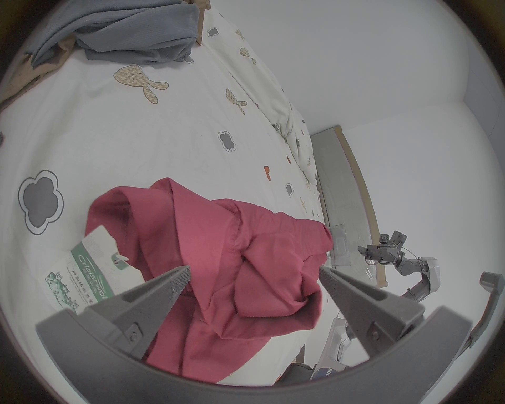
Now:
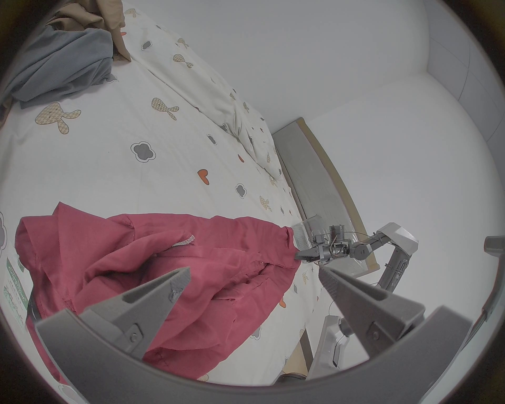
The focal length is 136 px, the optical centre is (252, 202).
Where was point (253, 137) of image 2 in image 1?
[299, 140]
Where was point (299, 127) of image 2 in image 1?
[336, 134]
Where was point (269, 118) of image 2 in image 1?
[308, 121]
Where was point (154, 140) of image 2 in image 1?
[234, 131]
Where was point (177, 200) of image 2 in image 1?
[253, 192]
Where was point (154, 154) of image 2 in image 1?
[235, 146]
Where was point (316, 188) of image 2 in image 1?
[343, 197]
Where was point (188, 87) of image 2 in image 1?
[251, 83]
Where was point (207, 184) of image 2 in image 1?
[269, 180]
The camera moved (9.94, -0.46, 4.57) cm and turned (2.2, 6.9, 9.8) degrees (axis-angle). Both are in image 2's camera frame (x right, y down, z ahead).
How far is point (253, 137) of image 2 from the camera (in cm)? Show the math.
In image 1: (299, 140)
Lens distortion: too large to triangulate
Estimated depth ≈ 60.1 cm
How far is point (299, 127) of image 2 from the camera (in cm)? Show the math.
In image 1: (336, 134)
Lens distortion: too large to triangulate
Estimated depth ≈ 122.2 cm
